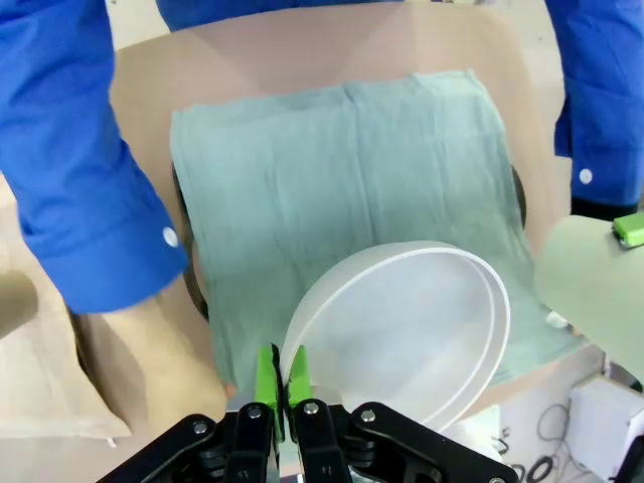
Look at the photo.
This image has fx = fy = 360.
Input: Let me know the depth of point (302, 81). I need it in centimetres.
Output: 39.9cm
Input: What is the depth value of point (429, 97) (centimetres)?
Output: 39.7cm
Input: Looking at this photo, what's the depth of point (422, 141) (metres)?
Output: 0.418m
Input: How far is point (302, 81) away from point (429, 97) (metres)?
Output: 0.152m
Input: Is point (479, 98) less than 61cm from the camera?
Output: yes
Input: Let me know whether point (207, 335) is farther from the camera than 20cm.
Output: yes
